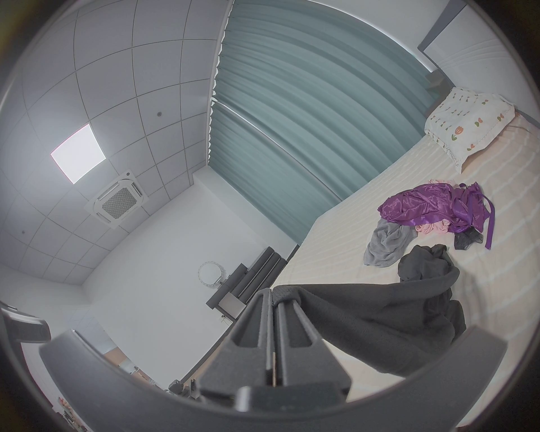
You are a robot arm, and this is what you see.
depth of the surface at <152, 185> relative to the surface at <310, 98>, how much more
0.99 m
Need to know the nearer one: the surface at <330, 90> or the surface at <240, 140>.
the surface at <330, 90>
Estimate the camera's range to the surface at <237, 149>.
2.37 m
